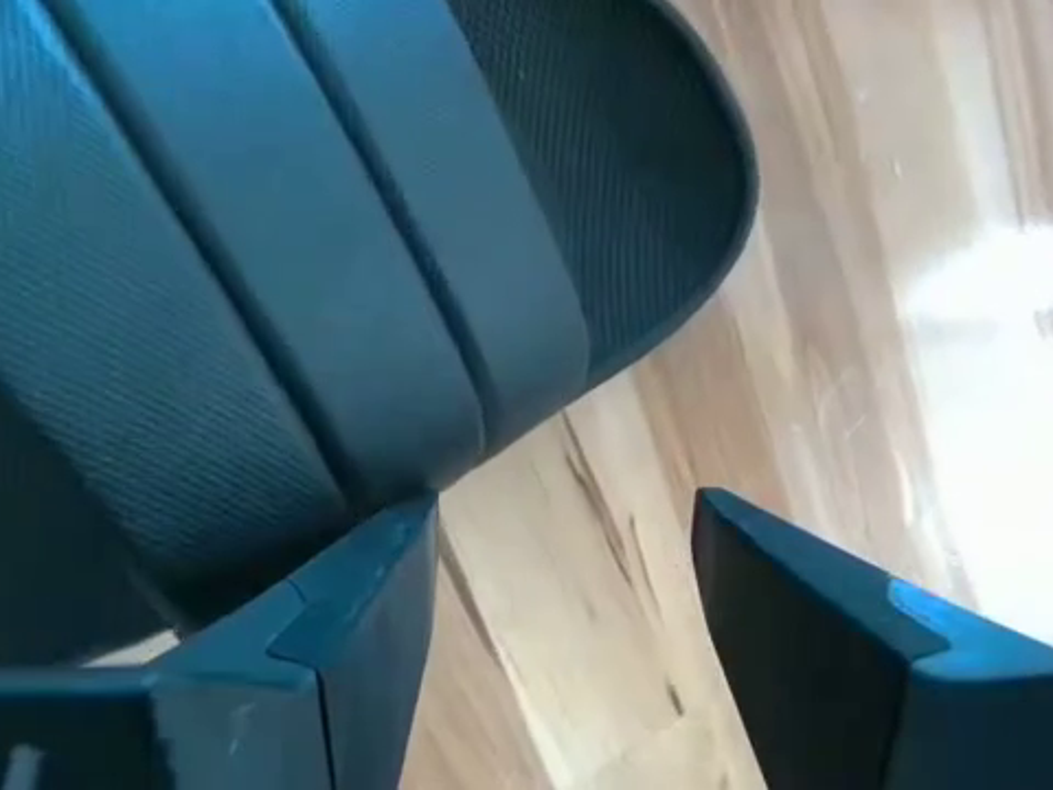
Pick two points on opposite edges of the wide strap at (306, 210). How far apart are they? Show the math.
True size ≈ 2.5 cm
Opposite edges: (216, 264), (367, 175)
Size in pixels = √((367 − 216)² + (264 − 175)²) = 175 px
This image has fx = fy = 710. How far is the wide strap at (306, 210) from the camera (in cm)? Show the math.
Distance = focal length × true size ÷ size in pixels = 710 × 2.5 ÷ 175 = 10.1 cm
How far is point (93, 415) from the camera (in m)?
0.087
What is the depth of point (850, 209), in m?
0.188
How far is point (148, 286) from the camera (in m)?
0.088
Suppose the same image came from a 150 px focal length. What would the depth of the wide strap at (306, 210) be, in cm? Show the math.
Distance = focal length × true size ÷ size in pixels = 150 × 2.5 ÷ 175 = 2.1 cm
